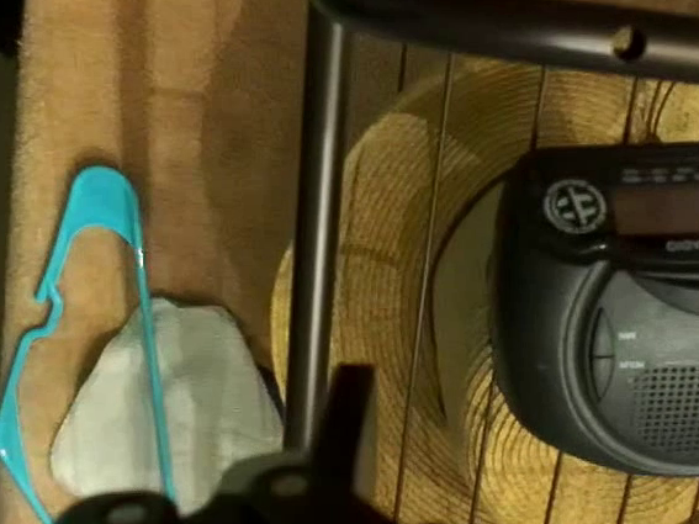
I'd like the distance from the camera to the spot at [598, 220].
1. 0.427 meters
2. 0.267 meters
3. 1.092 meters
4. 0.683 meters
2.
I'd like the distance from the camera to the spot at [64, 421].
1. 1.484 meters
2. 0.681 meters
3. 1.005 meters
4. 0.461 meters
2.
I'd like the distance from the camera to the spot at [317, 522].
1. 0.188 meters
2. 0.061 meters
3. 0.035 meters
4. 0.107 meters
4.
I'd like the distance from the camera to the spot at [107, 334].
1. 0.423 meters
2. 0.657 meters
2.
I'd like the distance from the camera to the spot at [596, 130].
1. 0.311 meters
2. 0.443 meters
2.
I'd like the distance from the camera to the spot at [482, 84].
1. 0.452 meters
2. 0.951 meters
1.
